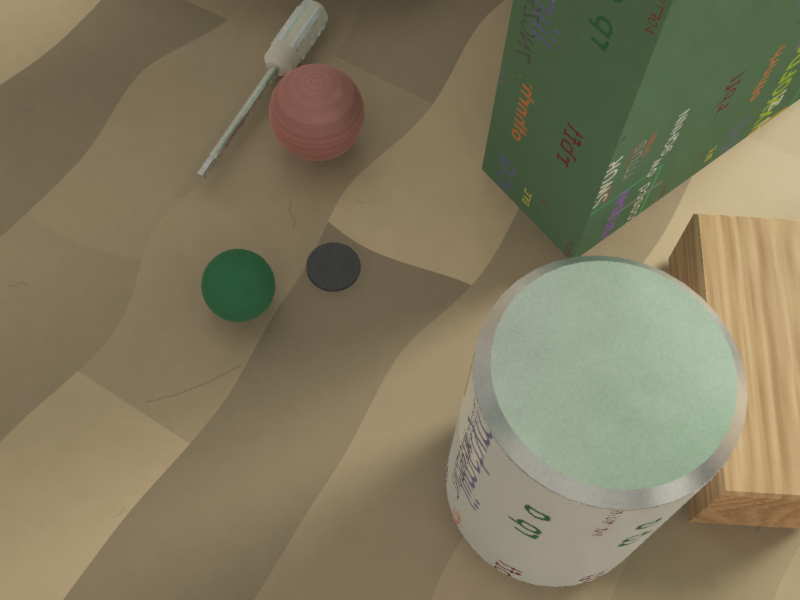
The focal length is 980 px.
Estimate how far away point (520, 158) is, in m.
0.388
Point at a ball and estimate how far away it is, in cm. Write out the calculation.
Location: (317, 112)
Opposite edges: (317, 64), (317, 160)
Size in the image = 160 − 64 = 96 px
Real size ≈ 3.8 cm
Distance from the camera = focal length × real size ÷ size in the image = 980 × 3.8 ÷ 96 = 38.8 cm
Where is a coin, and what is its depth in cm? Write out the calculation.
Location: (333, 267)
Opposite edges: (307, 271), (359, 262)
Size in the image = √((359 − 307)² + (271 − 262)²) = 53 px
Real size ≈ 2.1 cm
Distance from the camera = focal length × real size ÷ size in the image = 980 × 2.1 ÷ 53 = 38.8 cm
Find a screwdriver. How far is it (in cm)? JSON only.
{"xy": [277, 64], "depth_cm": 43.0}
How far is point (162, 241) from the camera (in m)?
0.401
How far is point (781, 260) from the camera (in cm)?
36.3
